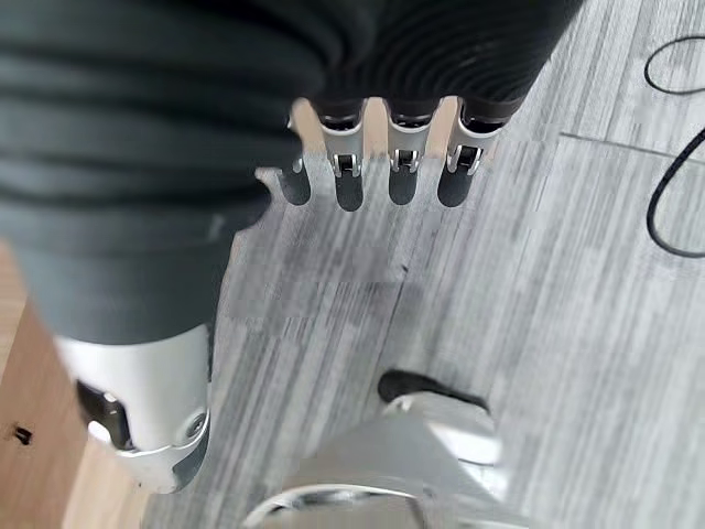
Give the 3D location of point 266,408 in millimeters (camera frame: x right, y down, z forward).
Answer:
(-127, 232, 640)

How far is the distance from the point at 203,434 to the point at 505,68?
0.364ft

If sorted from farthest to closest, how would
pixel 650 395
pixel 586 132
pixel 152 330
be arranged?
1. pixel 586 132
2. pixel 650 395
3. pixel 152 330

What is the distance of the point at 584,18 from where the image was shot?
597 millimetres

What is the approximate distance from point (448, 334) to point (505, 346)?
0.290ft

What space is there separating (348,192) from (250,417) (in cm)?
57.5

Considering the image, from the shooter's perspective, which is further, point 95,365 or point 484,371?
point 484,371

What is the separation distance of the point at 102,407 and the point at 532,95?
2.436 feet

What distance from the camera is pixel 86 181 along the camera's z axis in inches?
1.72

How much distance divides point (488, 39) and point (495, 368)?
23.13 inches

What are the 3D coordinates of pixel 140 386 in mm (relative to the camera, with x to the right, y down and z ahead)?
(-37, 20, 67)

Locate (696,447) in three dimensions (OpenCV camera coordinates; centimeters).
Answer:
(53.0, 24.4, 50.3)

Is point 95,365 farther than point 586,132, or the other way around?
point 586,132

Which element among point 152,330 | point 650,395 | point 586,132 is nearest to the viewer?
point 152,330

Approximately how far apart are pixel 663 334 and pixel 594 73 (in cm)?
43.9

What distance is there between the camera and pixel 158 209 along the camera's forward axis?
1.92 inches

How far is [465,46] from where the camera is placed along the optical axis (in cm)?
6.4

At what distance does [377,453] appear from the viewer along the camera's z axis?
18.9 centimetres

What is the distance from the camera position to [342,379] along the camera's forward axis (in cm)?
61.8

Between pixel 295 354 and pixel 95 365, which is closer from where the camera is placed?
pixel 95 365

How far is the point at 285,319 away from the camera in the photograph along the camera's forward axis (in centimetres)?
65.0

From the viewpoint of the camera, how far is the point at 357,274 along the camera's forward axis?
0.631 meters

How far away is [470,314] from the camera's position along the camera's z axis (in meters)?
0.585
